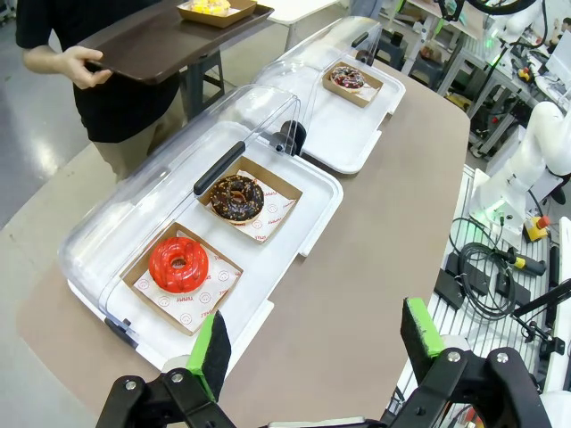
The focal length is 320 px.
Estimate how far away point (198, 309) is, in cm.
46.7
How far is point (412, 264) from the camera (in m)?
0.586
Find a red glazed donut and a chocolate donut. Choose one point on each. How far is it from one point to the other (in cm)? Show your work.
Red glazed donut: at (179, 260), depth: about 47.8 cm
Chocolate donut: at (236, 198), depth: about 55.1 cm
Gap in the image plane: about 12.7 cm
Depth gap = 55.1 - 47.8 = 7.3 cm
Straight-line distance = sqrt(gap in the image plane^2 + depth gap^2) = sqrt(12.7^2 + 7.3^2) = 14.6 cm
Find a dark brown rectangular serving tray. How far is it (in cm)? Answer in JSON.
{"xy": [152, 44], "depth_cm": 52.9}
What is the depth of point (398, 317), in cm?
52.6
